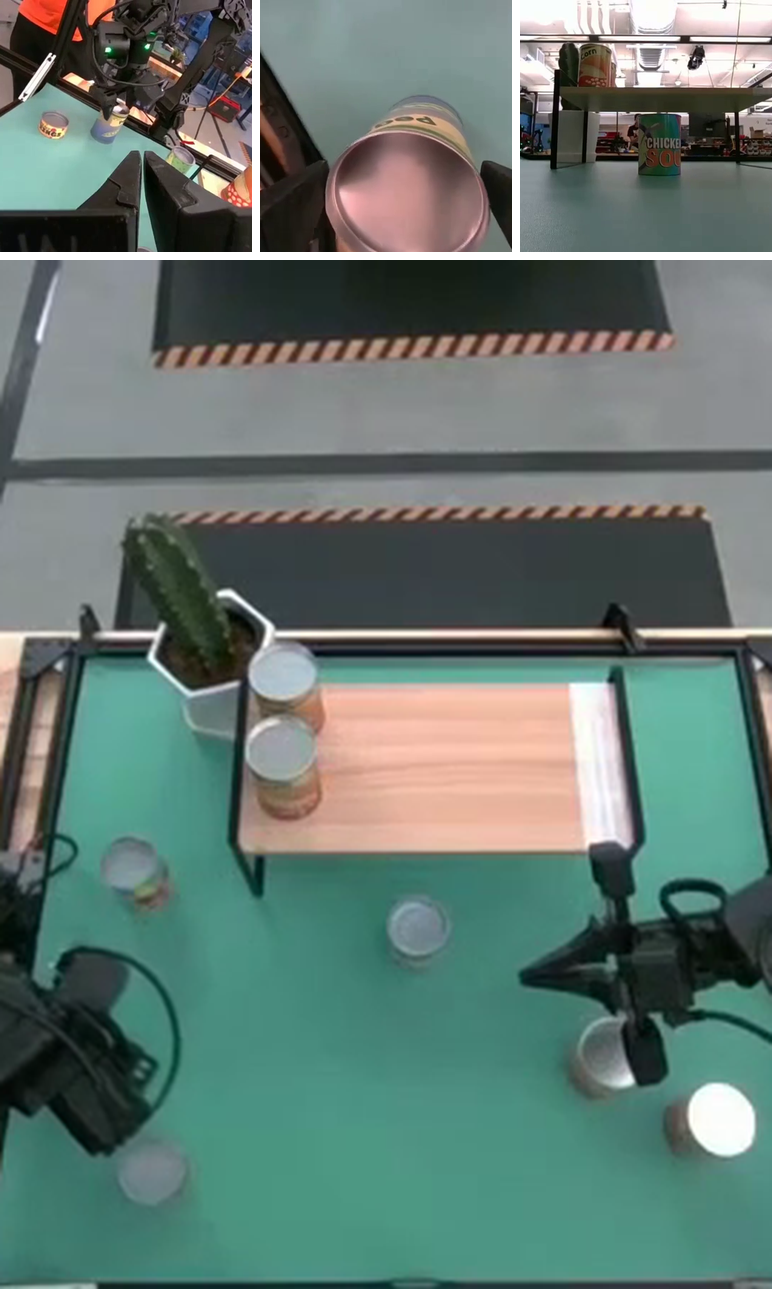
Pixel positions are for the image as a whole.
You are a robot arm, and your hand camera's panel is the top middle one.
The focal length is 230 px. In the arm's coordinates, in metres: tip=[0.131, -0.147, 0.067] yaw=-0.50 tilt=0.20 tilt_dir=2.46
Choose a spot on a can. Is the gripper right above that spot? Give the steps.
Can: pixel (408, 188)
Going straight down, the gripper lands at: (405, 170)
Gap right in the picture ≈ 0.004 m
Gap up in the picture ≈ 0.002 m
Picture right, in the arm's axes = (cos(yaw), sin(yaw)) = (cos(-0.50), sin(-0.50)) = (0.878, -0.479)
Picture up, in the arm's axes = (-sin(yaw), cos(yaw)) = (0.479, 0.878)
Move = gap right × picture right + gap up × picture up = 0.004 × (0.878, -0.479) + 0.002 × (0.479, 0.878) = (0.004, 0.000) m
Goal = tip + move = (0.131, -0.147) + (0.004, 0.000) = (0.135, -0.147) m
Distance to move = √(0.004² + 0.000²) = 0.004 m
Lined up (within 0.02 m)? 0.004 < 0.02, so yes
